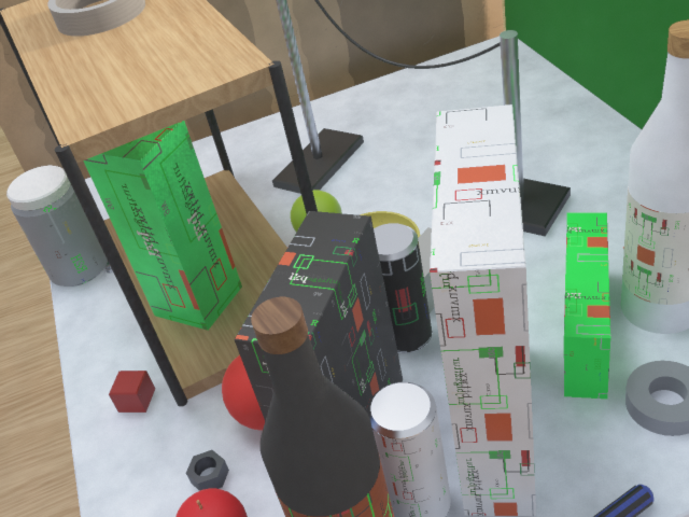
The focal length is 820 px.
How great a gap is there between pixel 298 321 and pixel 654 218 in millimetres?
393

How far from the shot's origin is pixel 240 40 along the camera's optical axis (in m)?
0.730

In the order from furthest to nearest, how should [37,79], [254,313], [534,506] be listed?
[37,79] > [534,506] > [254,313]

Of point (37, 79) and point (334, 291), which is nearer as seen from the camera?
point (334, 291)

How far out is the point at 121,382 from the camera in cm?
83.5

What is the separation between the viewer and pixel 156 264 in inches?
33.40

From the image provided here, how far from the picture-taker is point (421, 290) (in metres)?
0.794

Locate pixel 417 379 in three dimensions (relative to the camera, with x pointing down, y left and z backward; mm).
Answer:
(119, -72, -811)

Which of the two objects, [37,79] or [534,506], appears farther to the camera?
[37,79]

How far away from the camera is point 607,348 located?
0.710 m

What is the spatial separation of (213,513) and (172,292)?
0.899ft

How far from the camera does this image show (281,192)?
1.091m

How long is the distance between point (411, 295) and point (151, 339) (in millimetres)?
249

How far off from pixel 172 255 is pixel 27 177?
0.263 m

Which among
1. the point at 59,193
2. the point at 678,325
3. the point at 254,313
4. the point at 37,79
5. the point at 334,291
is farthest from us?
the point at 59,193

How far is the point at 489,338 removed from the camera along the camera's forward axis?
0.545 m

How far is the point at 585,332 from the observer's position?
27.95 inches

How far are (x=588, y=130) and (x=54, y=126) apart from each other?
689 millimetres

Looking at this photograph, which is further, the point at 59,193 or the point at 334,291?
the point at 59,193

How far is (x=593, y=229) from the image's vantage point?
2.644 feet

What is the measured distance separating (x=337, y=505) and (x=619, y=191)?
59.6cm

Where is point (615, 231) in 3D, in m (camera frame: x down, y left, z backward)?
(-0.031, -0.303, -0.922)

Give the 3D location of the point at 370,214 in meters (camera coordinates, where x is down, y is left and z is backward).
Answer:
(-0.051, -0.031, -0.970)
